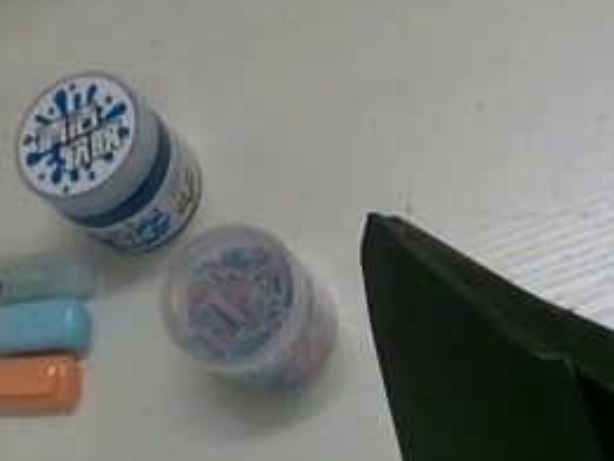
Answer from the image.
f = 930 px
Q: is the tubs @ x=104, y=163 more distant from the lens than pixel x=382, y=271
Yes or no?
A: yes
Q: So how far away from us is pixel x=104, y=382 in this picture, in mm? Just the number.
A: 430
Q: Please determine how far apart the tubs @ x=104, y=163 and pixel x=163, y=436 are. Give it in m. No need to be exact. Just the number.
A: 0.12
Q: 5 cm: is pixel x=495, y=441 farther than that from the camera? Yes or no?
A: yes
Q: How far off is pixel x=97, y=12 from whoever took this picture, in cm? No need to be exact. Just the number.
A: 51
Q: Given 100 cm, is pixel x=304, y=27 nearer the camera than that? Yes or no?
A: yes
